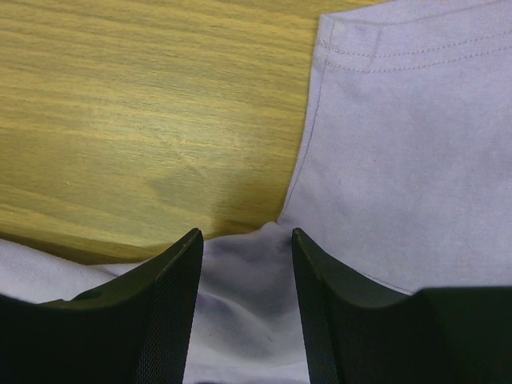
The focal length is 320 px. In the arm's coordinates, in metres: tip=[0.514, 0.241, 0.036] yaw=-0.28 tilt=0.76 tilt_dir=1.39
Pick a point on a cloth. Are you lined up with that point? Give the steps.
Cloth: at (401, 188)
Going straight down, the gripper lands at: (249, 228)
Gap right in the image: about 0.075 m
Gap up in the image: about 0.021 m
Image right, in the arm's axes = (cos(yaw), sin(yaw)) = (cos(-0.28), sin(-0.28)) = (0.961, -0.276)
Image up, in the arm's axes = (-sin(yaw), cos(yaw)) = (0.276, 0.961)
Move = gap right * image right + gap up * image up = 0.075 * (0.961, -0.276) + 0.021 * (0.276, 0.961) = (0.078, -0.001) m
Target = tip + move = (0.514, 0.241) + (0.078, -0.001) = (0.592, 0.240) m
Length of the move = sqrt(0.078^2 + (-0.001)^2) = 0.078 m
Lined up (within 0.02 m)? 0.078 >= 0.02, so no
